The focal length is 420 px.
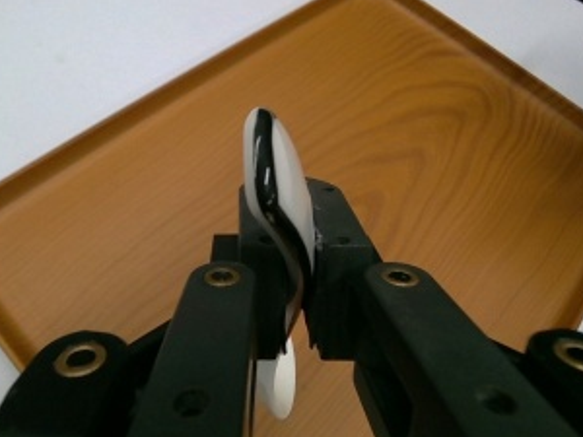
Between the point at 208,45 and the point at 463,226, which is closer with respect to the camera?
the point at 463,226

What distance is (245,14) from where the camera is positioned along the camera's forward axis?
1.038 feet

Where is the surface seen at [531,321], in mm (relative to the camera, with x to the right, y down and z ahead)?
(136, 59, 251)

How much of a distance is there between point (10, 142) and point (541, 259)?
1.064 feet

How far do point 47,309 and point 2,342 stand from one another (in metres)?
0.023

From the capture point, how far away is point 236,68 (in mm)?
286

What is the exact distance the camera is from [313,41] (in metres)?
0.317

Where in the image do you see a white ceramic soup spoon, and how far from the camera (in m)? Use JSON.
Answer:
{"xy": [280, 187], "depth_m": 0.081}

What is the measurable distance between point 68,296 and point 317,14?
271 mm

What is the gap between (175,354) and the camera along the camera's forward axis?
0.188 feet

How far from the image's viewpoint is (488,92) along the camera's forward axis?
336 millimetres

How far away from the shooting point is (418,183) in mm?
277

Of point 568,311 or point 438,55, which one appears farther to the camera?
point 438,55

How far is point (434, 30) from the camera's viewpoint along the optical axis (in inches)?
14.03

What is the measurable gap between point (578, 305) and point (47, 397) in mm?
291

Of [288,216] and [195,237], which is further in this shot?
[195,237]

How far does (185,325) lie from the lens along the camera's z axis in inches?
2.49

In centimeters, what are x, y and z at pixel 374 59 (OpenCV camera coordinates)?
(6.2, -12.1, 32.4)
